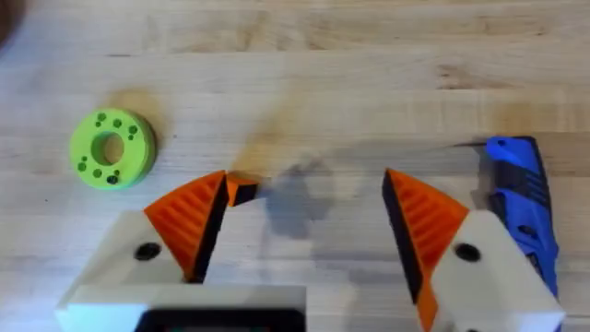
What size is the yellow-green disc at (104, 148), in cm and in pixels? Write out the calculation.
Real size ≈ 9.3 cm
Endpoints: (69, 148), (155, 148)
Apparent size = 155 - 69 = 86 px
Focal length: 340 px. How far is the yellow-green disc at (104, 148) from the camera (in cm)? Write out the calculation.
Depth = focal length * real size / apparent size = 340 * 9.3 / 86 = 36.8 cm
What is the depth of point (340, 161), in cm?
36.4
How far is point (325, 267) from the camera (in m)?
0.36
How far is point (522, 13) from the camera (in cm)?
35.6
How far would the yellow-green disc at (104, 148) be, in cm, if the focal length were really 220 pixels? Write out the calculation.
Depth = focal length * real size / apparent size = 220 * 9.3 / 86 = 23.8 cm
